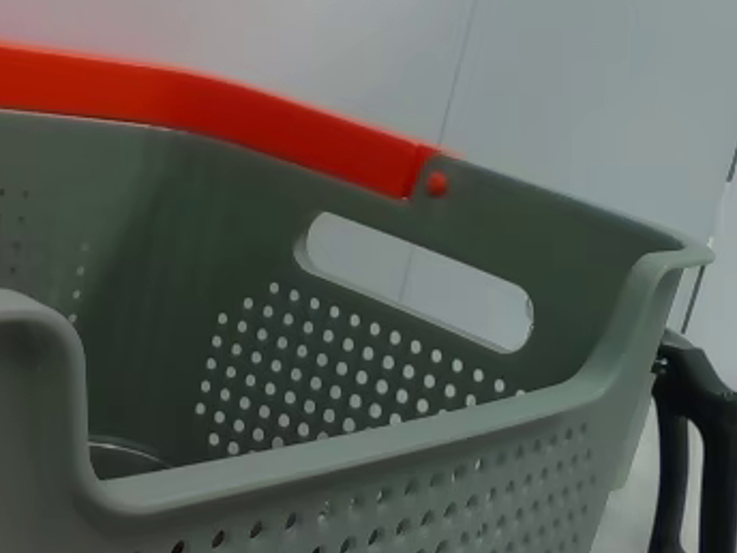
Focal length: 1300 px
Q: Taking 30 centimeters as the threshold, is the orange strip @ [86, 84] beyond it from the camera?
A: Yes
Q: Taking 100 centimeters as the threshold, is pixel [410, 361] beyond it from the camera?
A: No
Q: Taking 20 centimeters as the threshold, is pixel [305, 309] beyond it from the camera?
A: Yes
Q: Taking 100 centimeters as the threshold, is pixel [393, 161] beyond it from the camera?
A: No
